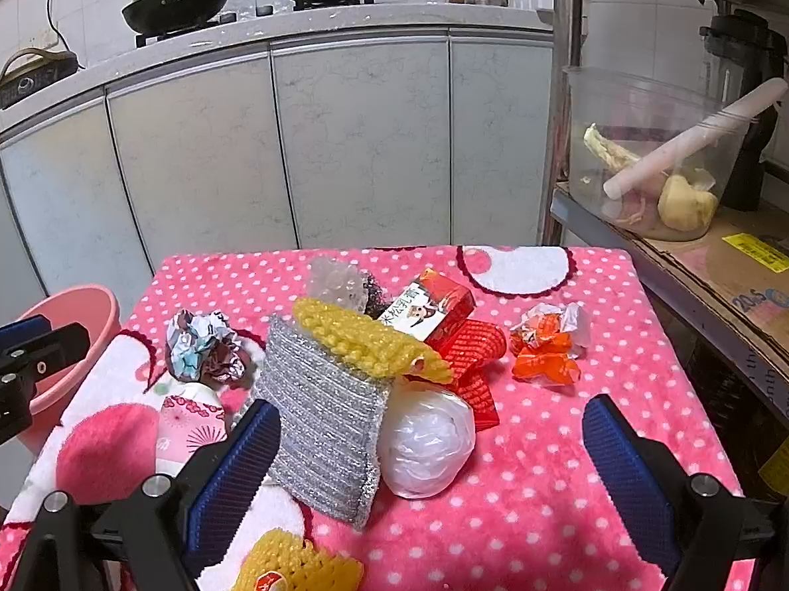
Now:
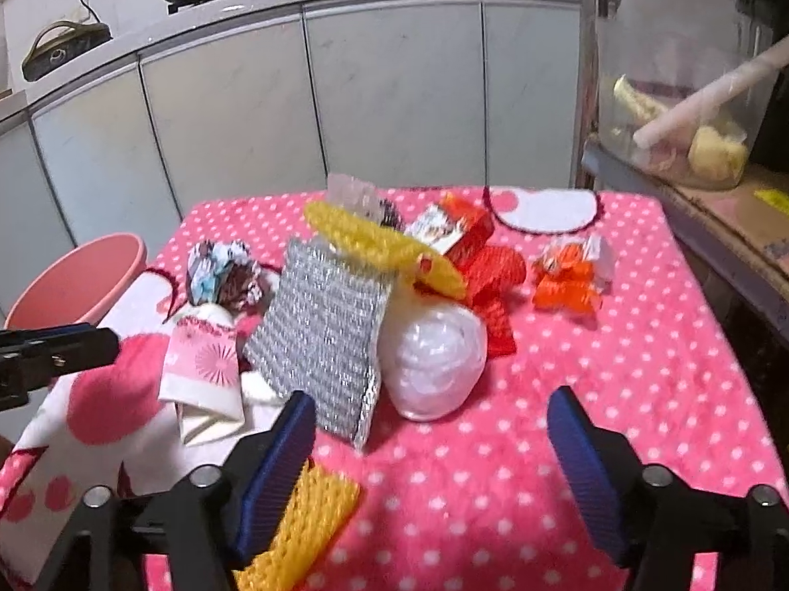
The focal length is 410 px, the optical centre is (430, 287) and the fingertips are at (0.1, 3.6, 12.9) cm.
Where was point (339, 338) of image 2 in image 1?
[335, 433]
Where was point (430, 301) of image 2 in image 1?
[419, 388]
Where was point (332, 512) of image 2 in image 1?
out of view
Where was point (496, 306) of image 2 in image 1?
[478, 383]
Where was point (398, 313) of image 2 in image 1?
[392, 410]
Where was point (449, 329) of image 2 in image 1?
[440, 419]
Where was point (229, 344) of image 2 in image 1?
[219, 425]
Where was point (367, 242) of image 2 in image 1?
[363, 350]
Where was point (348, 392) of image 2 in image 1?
[346, 483]
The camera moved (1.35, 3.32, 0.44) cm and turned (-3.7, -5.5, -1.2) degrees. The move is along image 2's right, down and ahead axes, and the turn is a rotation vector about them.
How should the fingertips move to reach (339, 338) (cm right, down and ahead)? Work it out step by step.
Match in image 1: (335, 433)
Lens distortion: too large to triangulate
Estimated depth ≈ 18.8 cm
Right of the camera = (x - centre x) × depth / focal length = (339 - 430) × 18.8 / 410 = -4.2 cm
Down from the camera = (y - centre y) × depth / focal length = (338 - 287) × 18.8 / 410 = 2.3 cm
Offset = (right, down, depth) - fingertips = (-4.2, 2.3, 18.8) - (0.1, 3.6, 12.9) = (-4.3, -1.3, 5.9) cm
Would closing now pinch that exact spot? no
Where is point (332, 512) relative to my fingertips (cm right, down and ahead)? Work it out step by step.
Match in image 1: out of view, so can't triangulate
Estimated depth ≈ 15.9 cm
Right of the camera ≈ -4.4 cm
Down from the camera ≈ 10.1 cm
Offset = (right, down, depth) - fingertips = (-4.4, 10.1, 15.9) - (0.1, 3.6, 12.9) = (-4.5, 6.5, 3.0) cm
Would closing now pinch that exact spot? no
